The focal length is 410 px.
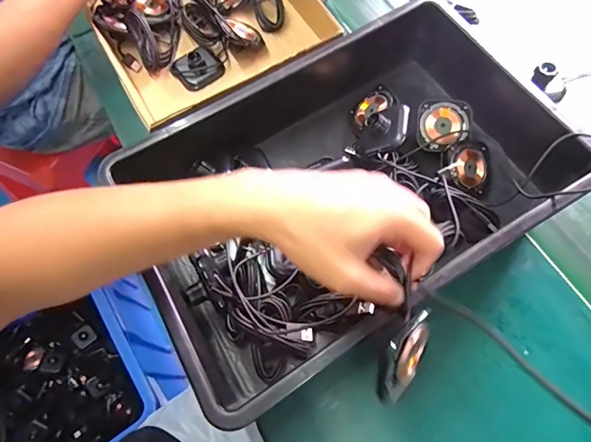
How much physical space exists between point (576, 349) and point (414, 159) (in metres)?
0.25

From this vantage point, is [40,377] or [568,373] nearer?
[568,373]

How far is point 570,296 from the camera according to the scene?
420mm

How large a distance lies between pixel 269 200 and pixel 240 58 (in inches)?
13.94

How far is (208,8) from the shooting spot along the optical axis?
535 mm

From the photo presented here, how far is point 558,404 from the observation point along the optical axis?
0.38m

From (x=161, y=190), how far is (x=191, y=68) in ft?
1.04

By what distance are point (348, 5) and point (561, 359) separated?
511mm

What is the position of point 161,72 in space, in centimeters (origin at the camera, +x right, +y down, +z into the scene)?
(-17.9, -20.0, 55.0)

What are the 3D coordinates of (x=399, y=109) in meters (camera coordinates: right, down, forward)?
(0.111, -0.120, 0.433)

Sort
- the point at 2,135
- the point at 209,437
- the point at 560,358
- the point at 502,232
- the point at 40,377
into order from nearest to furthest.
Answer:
the point at 502,232
the point at 560,358
the point at 209,437
the point at 2,135
the point at 40,377

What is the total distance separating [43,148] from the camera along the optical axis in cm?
82.6

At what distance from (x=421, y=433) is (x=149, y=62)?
1.800ft

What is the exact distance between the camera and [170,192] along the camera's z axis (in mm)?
269

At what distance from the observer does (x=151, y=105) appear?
21.50 inches

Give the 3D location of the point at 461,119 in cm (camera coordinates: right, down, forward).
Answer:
(18.8, -11.6, 45.7)

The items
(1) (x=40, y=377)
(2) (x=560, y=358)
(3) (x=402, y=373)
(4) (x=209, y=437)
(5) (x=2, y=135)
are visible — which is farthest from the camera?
(1) (x=40, y=377)

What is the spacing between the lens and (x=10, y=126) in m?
0.75

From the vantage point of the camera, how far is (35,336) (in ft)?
3.72

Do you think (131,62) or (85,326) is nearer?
(131,62)

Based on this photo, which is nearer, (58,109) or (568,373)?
(568,373)

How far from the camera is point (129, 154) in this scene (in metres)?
0.41

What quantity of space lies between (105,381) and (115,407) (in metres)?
0.07
